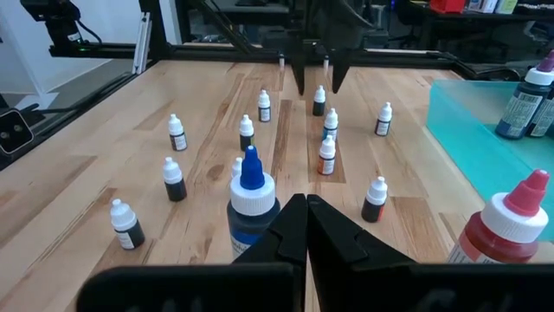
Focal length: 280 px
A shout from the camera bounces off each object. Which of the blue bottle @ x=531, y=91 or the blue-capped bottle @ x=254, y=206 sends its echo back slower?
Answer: the blue bottle
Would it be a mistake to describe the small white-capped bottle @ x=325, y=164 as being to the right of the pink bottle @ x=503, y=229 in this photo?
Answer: yes
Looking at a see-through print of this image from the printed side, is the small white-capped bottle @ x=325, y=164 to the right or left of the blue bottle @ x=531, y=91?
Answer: left
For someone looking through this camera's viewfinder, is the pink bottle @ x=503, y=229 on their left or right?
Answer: right
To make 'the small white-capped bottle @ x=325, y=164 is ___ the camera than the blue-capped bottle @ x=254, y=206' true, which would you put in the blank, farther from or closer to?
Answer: farther from
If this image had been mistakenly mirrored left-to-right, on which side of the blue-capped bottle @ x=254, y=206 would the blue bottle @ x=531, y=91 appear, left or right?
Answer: left
